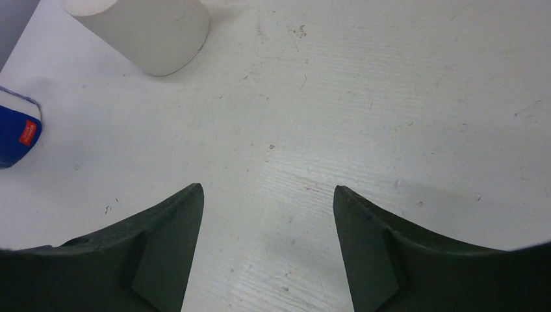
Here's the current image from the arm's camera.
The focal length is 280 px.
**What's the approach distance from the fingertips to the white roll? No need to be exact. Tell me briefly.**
197 mm along the approach axis.

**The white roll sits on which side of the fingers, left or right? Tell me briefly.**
Left, that's it.

